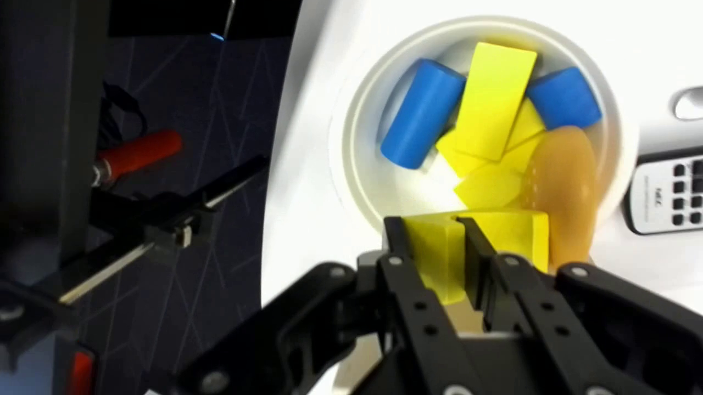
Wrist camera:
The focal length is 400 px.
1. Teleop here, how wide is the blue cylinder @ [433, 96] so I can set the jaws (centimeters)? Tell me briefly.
For the blue cylinder @ [433, 96], the width is 2.8 centimeters.
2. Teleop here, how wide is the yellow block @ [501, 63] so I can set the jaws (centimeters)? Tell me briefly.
For the yellow block @ [501, 63], the width is 3.0 centimeters.
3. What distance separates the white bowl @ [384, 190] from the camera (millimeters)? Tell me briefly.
From the viewpoint of this photo, the white bowl @ [384, 190] is 274 millimeters away.
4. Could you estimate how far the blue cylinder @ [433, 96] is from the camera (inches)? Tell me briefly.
The estimated depth of the blue cylinder @ [433, 96] from the camera is 8.8 inches.
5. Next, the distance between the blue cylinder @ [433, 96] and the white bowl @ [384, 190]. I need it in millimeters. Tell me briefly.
The blue cylinder @ [433, 96] and the white bowl @ [384, 190] are 74 millimeters apart.
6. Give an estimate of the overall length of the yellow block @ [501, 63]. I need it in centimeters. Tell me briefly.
Measured end to end, the yellow block @ [501, 63] is approximately 6.0 centimeters.
